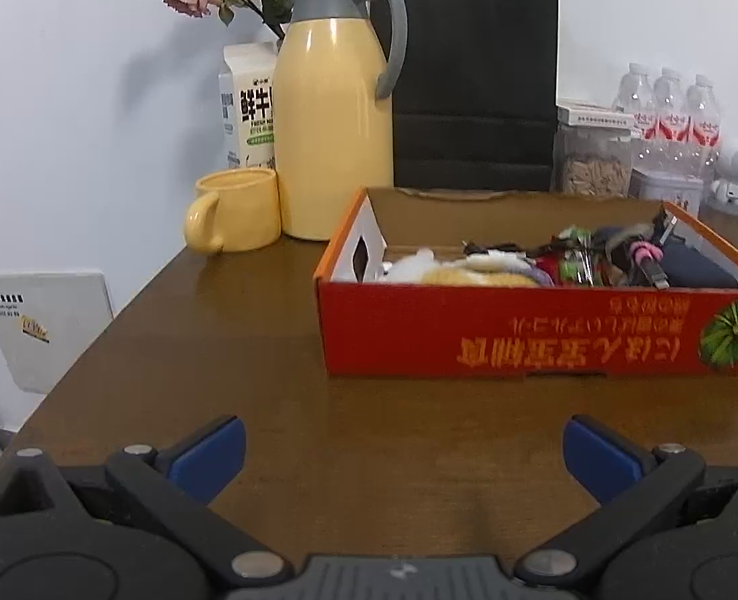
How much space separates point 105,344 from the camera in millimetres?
384

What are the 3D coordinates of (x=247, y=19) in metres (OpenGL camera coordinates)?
(-0.203, 0.448, -0.696)

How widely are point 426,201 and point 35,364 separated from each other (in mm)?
1095

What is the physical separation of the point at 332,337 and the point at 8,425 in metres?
1.439

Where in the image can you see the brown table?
[409, 425]

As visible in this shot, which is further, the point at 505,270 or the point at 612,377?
the point at 505,270

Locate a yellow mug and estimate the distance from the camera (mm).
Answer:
[238, 211], 537 mm

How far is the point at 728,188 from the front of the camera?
0.685 m

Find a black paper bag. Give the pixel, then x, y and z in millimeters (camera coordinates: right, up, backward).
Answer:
(476,83), at (140, 290, -616)

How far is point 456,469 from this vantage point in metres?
0.256

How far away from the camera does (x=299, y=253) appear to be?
544mm

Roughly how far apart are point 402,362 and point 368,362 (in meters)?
0.022

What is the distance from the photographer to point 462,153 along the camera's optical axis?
25.80 inches

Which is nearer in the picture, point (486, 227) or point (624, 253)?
point (624, 253)

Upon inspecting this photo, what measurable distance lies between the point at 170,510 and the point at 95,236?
3.225ft

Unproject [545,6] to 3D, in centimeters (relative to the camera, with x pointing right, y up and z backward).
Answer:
(22.5, 38.7, -54.6)

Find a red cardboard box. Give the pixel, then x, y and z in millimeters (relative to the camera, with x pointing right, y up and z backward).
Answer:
(549,334), at (113, -22, -299)

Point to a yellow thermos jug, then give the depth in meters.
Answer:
(335,117), 0.512 meters

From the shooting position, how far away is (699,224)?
390 millimetres

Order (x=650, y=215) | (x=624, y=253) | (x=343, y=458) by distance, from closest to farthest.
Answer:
(x=343, y=458) < (x=624, y=253) < (x=650, y=215)

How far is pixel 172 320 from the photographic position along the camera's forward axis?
419 millimetres

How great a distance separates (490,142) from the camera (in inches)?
25.35
